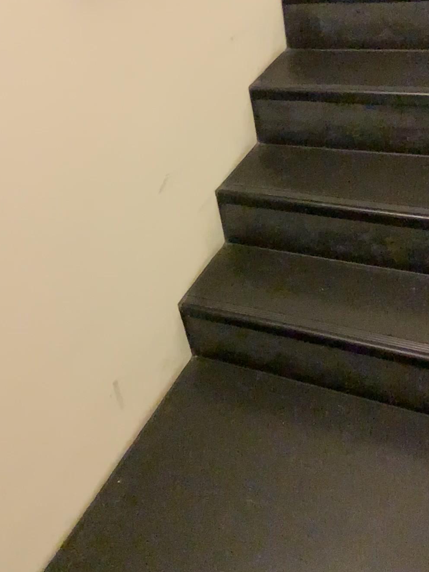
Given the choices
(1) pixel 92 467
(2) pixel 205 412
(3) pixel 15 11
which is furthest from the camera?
(2) pixel 205 412

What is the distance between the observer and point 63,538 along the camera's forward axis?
1.45 meters

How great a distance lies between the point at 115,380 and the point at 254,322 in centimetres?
35

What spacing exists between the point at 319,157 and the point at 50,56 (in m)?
0.87

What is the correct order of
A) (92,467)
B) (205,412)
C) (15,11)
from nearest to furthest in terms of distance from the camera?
(15,11) < (92,467) < (205,412)

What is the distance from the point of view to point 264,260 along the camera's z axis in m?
1.78

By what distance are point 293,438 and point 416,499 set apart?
0.29m

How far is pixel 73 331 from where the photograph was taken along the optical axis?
138cm

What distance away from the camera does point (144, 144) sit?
58.0 inches

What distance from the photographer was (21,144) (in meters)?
1.16

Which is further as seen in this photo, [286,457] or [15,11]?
[286,457]

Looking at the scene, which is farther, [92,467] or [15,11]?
[92,467]

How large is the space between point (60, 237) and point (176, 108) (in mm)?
461

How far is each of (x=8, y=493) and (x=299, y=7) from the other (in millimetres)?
1454

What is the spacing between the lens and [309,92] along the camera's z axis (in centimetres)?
180

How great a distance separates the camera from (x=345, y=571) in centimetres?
130

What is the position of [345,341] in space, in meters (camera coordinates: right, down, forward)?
(0.29, 0.12, 1.52)

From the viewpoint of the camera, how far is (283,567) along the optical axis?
1325 mm

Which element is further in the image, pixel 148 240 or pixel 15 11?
pixel 148 240

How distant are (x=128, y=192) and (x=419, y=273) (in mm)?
703

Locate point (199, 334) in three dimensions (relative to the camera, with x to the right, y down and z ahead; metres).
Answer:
(-0.04, 0.12, 1.73)

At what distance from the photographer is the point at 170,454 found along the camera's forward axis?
5.20 ft

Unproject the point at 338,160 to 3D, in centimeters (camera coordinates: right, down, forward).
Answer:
(33, -33, 180)
